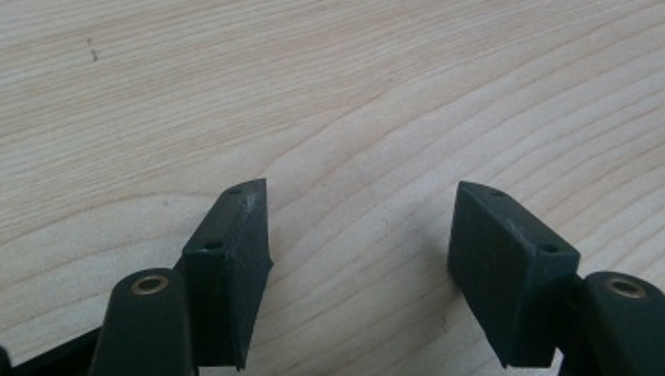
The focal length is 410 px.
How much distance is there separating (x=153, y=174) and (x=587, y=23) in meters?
0.161

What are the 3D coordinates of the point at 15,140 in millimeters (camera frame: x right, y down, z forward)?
(-101, -15, 126)

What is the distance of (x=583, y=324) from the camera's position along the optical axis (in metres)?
0.061

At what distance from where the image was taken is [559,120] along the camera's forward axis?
0.431ft

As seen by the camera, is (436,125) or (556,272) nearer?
(556,272)

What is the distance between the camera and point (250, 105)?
0.133 m

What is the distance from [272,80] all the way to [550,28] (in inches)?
4.03

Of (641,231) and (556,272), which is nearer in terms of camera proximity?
(556,272)

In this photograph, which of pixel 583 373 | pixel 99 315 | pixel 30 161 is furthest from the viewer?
pixel 30 161

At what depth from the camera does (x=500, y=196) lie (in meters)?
0.085

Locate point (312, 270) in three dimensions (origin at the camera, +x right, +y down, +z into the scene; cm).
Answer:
(-0.6, 2.2, 10.8)

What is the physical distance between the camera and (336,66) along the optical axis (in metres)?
0.141

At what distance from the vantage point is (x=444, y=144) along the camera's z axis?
0.416ft

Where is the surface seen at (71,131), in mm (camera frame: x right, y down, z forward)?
(-84, -18, 128)

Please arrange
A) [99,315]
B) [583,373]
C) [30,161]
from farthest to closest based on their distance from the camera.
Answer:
[30,161]
[99,315]
[583,373]

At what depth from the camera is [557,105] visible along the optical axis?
5.28 inches

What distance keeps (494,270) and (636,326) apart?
24mm

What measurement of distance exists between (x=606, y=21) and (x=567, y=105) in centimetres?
4.5

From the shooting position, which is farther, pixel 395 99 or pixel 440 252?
pixel 395 99

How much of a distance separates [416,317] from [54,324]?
93 millimetres

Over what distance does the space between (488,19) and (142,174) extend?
132mm

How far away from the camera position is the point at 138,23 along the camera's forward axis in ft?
0.494

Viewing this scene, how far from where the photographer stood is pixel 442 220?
0.378ft
